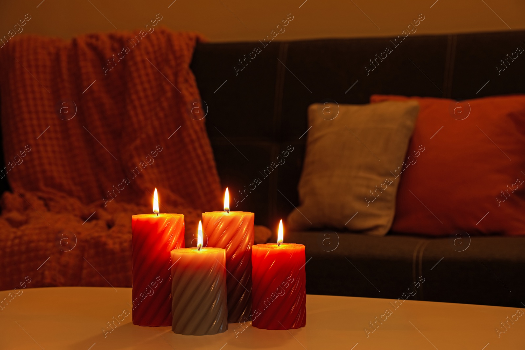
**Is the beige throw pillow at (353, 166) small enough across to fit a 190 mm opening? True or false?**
false

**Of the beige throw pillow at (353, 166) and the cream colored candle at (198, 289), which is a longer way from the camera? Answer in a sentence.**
That's the beige throw pillow.

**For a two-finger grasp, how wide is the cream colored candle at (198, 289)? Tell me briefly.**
75 mm or so.

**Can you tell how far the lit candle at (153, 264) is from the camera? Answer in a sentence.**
That's 1112 mm.

